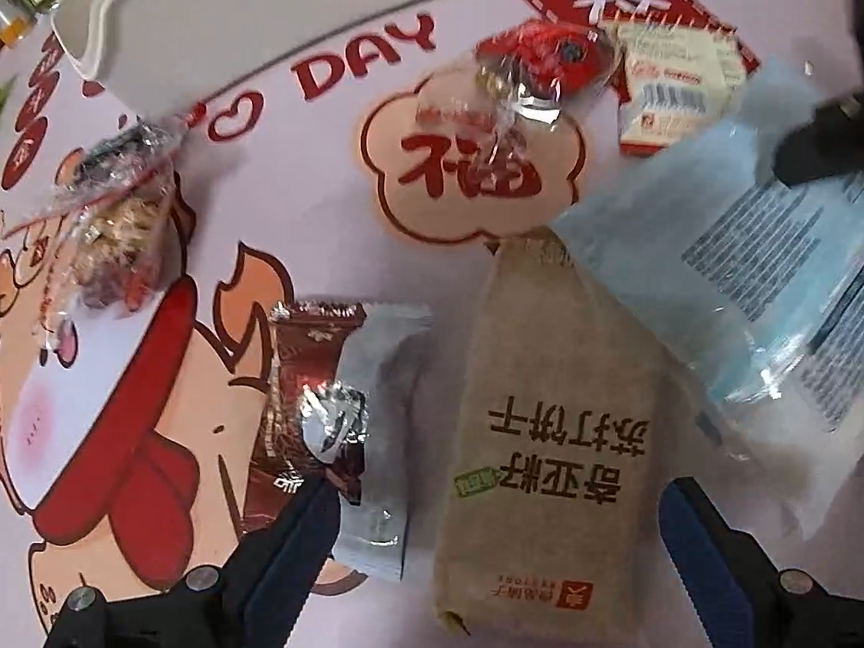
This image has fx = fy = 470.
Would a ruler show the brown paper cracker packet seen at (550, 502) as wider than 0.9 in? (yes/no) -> yes
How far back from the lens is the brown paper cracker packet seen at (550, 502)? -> That's 4.8 in.
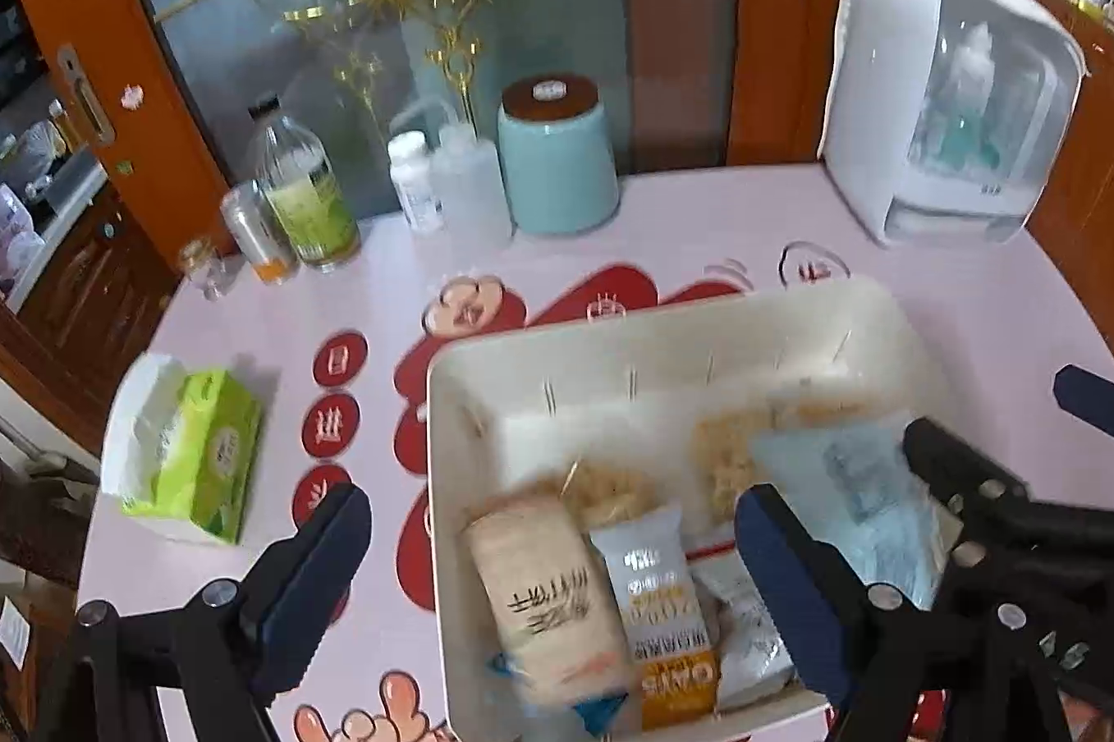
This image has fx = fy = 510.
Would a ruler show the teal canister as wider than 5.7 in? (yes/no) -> no
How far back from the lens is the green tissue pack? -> That's 12.3 in.
